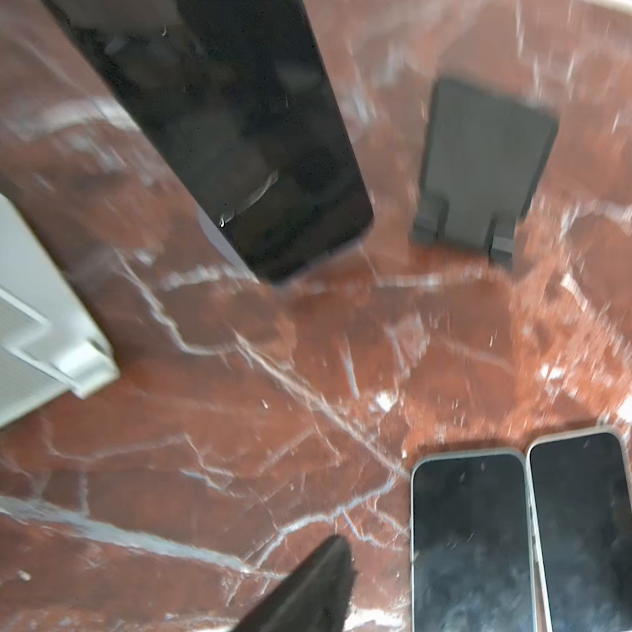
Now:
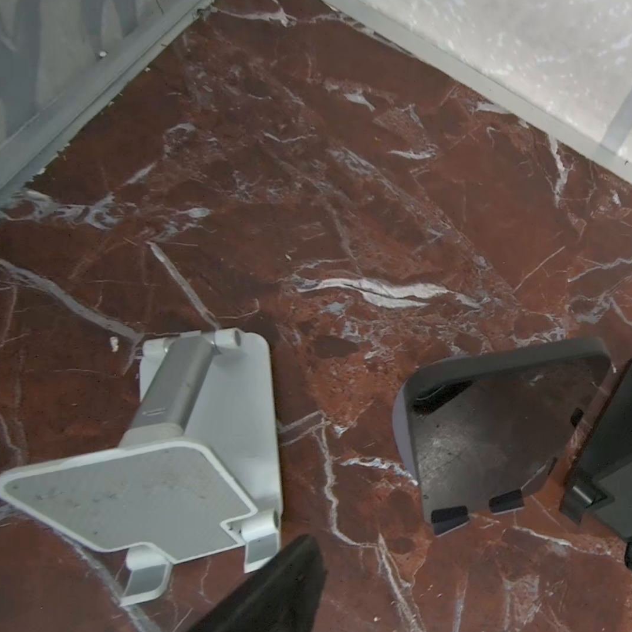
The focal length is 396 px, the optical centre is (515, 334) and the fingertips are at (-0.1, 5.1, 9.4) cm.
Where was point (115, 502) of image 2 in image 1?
out of view
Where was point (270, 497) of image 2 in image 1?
[83, 332]
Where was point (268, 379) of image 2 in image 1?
[27, 234]
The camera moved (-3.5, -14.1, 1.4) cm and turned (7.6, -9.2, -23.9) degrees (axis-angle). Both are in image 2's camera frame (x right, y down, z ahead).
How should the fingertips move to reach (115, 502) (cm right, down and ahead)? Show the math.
Same point in image 1: out of view, so can't triangulate
Depth ≈ 16.1 cm
Right of the camera ≈ -16.3 cm
Down from the camera ≈ 6.4 cm
From the fingertips = (right, down, depth) - fingertips = (-16.3, 6.4, 16.1) - (-0.1, 5.1, 9.4) = (-16.2, 1.3, 6.7) cm
Between the fingers? no
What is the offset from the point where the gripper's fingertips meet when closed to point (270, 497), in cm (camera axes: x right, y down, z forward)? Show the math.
Same point in image 1: (83, 332)
Lens distortion: small
Corrected for the turn = (83, 332) rotated by (-7.6, 9.2, 23.9) degrees = (228, 243)
Shift in y = 243 - 497 = -254 px
Pixels from centre = 243 - 334 = -91 px
Depth = (focal length × move down - pixels from centre × move ahead) / shift = (396 × (-14.1) - (-91) × 1.4) / (-254) = (-5583.6 - (-127.4)) / (-254) = -5456.2 / (-254) = 21.5 cm
Right of the camera ≈ -13.4 cm
Down from the camera ≈ 8.3 cm
From the fingertips = (right, down, depth) - fingertips = (-13.4, 8.3, 21.5) - (-0.1, 5.1, 9.4) = (-13.3, 3.2, 12.1) cm
Between the fingers? no
